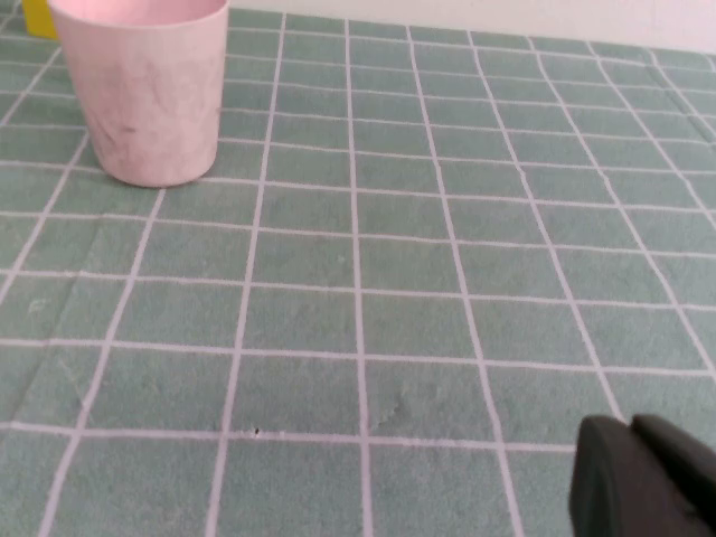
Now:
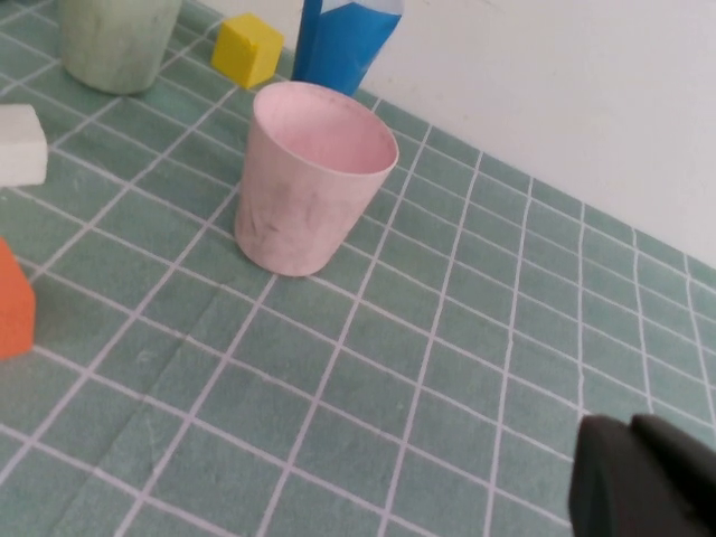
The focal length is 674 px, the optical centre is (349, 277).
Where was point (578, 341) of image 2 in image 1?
[508, 146]
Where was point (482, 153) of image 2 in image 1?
[348, 21]
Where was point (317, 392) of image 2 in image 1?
[245, 276]
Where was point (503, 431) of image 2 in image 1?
[459, 245]
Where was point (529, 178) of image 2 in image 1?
[405, 27]
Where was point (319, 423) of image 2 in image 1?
[258, 302]
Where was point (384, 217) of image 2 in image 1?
[264, 105]
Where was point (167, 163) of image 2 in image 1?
[7, 130]
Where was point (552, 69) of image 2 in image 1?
out of view
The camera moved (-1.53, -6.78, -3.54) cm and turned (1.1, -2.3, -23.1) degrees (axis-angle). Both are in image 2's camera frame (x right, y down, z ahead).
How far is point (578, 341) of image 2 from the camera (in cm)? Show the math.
Same point in image 1: (508, 146)
Lens distortion: small
With the camera's turn undone = (508, 146) rotated by (-1.1, 2.3, 23.1) degrees = (572, 236)
Disparity in y = 236 - 341 = -105 px
Pixels from centre = 236 - 277 = -41 px
Depth = (focal length × move down - pixels from centre × move ahead) / disparity = (674 × (-6.78) - (-41) × (-3.54)) / (-105) = (-4569.72 - 145.14) / (-105) = -4714.86 / (-105) = 44.9 cm
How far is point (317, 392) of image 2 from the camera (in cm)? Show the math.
Same point in image 1: (245, 276)
Lens distortion: small
With the camera's turn undone = (245, 276) rotated by (-1.1, 2.3, 23.1) degrees = (278, 253)
Disparity in y = 253 - 392 = -139 px
Pixels from centre = 253 - 277 = -24 px
Depth = (focal length × move down - pixels from centre × move ahead) / disparity = (674 × (-6.78) - (-24) × (-3.54)) / (-139) = (-4569.72 - 84.96) / (-139) = -4654.68 / (-139) = 33.5 cm
